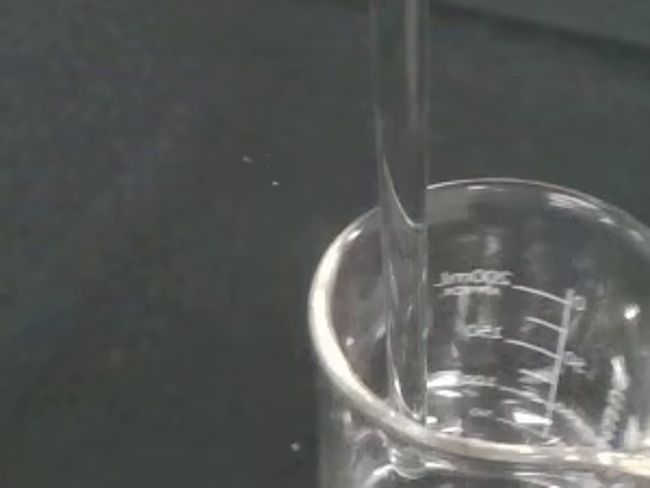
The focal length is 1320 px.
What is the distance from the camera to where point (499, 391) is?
29.7cm

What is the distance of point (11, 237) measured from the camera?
0.391 metres

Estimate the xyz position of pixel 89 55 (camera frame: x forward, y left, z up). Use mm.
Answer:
(453, 81, 65)

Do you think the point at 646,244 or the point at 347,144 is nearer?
the point at 646,244

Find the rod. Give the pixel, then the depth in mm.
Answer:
(399, 66), 442 mm

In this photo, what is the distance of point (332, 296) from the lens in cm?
24.8

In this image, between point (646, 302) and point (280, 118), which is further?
point (280, 118)

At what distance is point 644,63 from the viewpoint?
0.445 m

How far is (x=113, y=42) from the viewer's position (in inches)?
18.01

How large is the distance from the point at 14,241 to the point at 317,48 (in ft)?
0.422

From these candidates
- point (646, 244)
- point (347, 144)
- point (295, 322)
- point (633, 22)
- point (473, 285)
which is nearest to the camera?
point (646, 244)

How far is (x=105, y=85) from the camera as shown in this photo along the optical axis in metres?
0.440

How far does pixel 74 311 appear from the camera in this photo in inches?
14.56

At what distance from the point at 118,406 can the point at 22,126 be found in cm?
12.3

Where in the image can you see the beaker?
(495, 454)

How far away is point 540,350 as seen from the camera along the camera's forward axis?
0.287 metres

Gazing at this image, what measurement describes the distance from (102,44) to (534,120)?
0.149 meters

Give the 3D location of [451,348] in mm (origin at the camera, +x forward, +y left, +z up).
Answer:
(292, -27, -23)

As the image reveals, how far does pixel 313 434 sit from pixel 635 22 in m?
0.202
